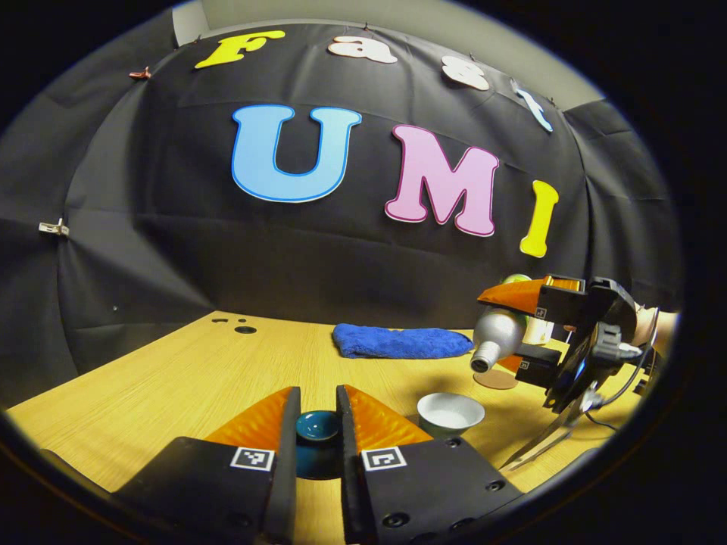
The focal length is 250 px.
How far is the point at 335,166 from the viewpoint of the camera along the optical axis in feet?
1.78

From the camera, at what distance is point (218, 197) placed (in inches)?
19.49

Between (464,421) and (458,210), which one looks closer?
(464,421)

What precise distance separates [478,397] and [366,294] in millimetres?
408

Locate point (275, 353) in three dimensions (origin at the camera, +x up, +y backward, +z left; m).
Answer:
(-0.168, -0.393, 0.154)

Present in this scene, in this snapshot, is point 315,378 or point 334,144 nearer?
point 315,378

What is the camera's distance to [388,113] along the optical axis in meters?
0.55

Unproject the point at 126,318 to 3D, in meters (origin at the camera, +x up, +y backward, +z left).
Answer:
(-0.142, -0.409, 0.632)

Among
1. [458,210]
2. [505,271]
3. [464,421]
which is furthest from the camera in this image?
[505,271]

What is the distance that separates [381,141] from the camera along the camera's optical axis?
562 millimetres

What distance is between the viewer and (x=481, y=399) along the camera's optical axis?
299 millimetres

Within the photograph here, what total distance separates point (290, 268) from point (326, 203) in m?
0.20

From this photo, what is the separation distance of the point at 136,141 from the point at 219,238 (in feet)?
1.54

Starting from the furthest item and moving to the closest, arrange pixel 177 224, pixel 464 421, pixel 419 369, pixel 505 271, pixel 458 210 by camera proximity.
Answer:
pixel 505 271 → pixel 458 210 → pixel 177 224 → pixel 419 369 → pixel 464 421

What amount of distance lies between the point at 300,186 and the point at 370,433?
0.57 metres

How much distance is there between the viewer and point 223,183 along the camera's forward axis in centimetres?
48.8

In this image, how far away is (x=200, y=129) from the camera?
43.0cm

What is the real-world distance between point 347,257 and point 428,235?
0.23m

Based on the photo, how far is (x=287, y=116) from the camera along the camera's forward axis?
1.599 ft

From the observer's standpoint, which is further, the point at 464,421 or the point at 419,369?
the point at 419,369

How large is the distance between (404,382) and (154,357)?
400 millimetres

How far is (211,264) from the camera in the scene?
0.54 m

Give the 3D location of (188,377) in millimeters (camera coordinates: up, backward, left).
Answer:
(-161, -230, 225)
